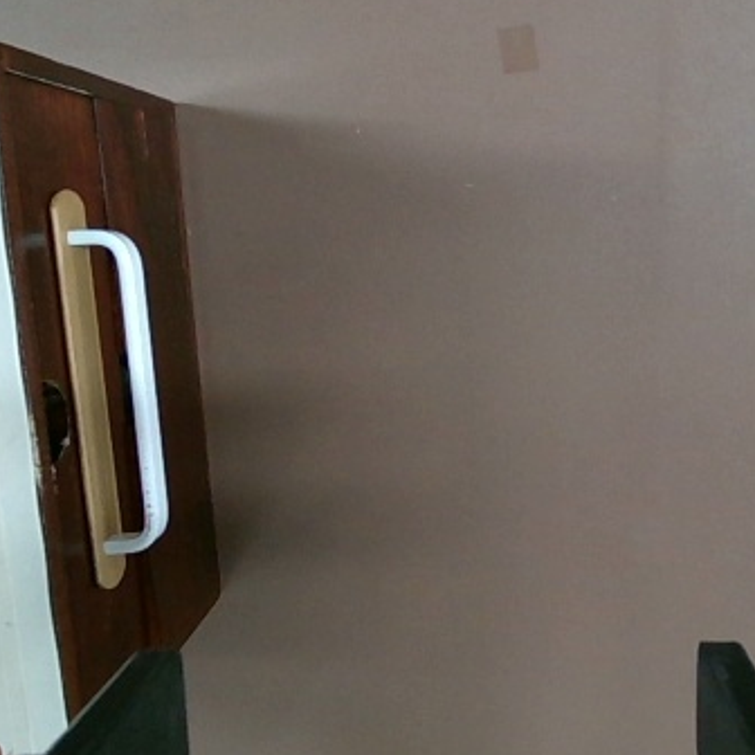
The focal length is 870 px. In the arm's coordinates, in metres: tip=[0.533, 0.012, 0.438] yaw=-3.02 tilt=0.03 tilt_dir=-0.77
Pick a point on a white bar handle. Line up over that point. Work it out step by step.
White bar handle: pixel (122, 248)
Spot straight below the gripper: (493, 327)
Error right in the picture ≈ -0.180 m
Error up in the picture ≈ 0.062 m
Picture right, in the arm's axes = (cos(yaw), sin(yaw)) = (cos(-3.02), sin(-3.02)) = (-0.993, -0.121)
Picture up, in the arm's axes = (-sin(yaw), cos(yaw)) = (0.121, -0.993)
Move = error right × picture right + error up × picture up = -0.180 × (-0.993, -0.121) + 0.062 × (0.121, -0.993) = (0.186, -0.040) m
Target = tip + move = (0.533, 0.012) + (0.186, -0.040) = (0.719, -0.028) m
Distance to move = √(0.186² + (-0.040)²) = 0.190 m
Lined up before the move (within 0.02 m)? 0.190 ≥ 0.02, so no
